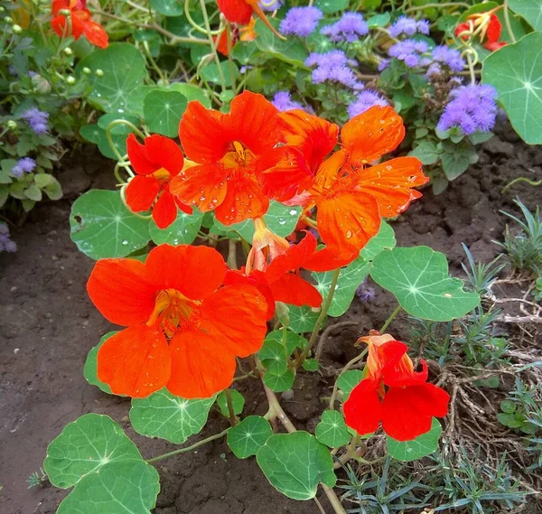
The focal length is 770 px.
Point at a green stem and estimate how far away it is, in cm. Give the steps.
Location: (320, 318)
Edges: (298, 367), (340, 268)
Span in pixels = √((340 − 298)² + (367 − 268)²) = 108 px
Physical span ≈ 4.5 cm
Distance from the camera = focal length × physical span / span in pixels = 770 × 4.5 / 108 = 32.1 cm
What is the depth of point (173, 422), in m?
0.33
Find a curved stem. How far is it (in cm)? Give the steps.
Location: (188, 447)
Edges: (147, 462), (228, 429)
Span in pixels = √((228 − 147)² + (462 − 429)²) = 87 px
Physical span ≈ 3.8 cm
Distance from the camera = focal length × physical span / span in pixels = 770 × 3.8 / 87 = 33.6 cm
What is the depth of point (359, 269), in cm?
35.8
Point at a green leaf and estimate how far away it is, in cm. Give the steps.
Location: (423, 284)
Edges: (376, 257), (470, 311)
Span in pixels = √((470 − 376)² + (311 − 257)²) = 108 px
Physical span ≈ 4.9 cm
Distance from the camera = focal length × physical span / span in pixels = 770 × 4.9 / 108 = 34.9 cm
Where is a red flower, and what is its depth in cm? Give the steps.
Location: (173, 322)
Edges: (98, 308), (264, 330)
Span in pixels = √((264 − 98)² + (330 − 308)²) = 167 px
Physical span ≈ 5.7 cm
Distance from the camera = focal length × physical span / span in pixels = 770 × 5.7 / 167 = 26.3 cm
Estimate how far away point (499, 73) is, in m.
0.45
